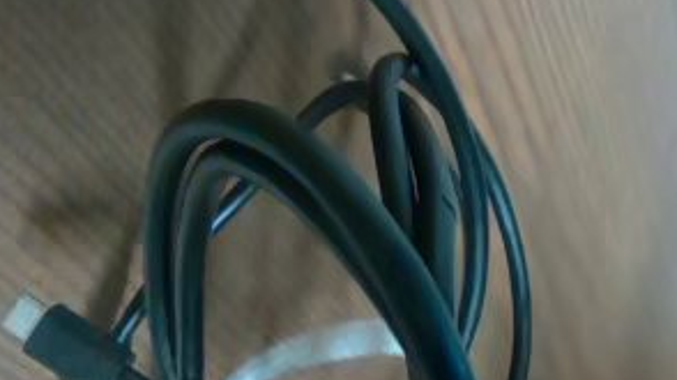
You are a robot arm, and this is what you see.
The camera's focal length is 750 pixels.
how far apart point (x=618, y=84) and point (x=422, y=358)
Use m. A rough figure will do.
Answer: Around 0.31 m, point to point.
Distance from camera: which is greater, point (x=137, y=240) or point (x=422, y=358)?
Answer: Point (x=137, y=240) is further away.
how far away is point (x=300, y=325) from the camera in this shot
Use m. A rough figure will do.
Answer: Approximately 0.25 m.
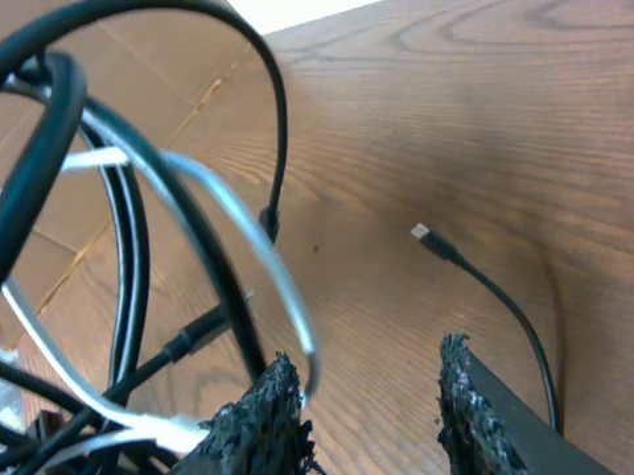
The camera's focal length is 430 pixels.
how far apart point (x=61, y=202) and point (x=316, y=50)
Use m. A rough figure will do.
Answer: Around 0.56 m, point to point.
Distance from camera: which is greater, point (x=540, y=214) or point (x=61, y=202)?
Answer: Point (x=61, y=202) is further away.
how far away is point (x=316, y=50) from the camera in this shot
Use m. A rough figure will do.
Answer: Approximately 0.69 m.
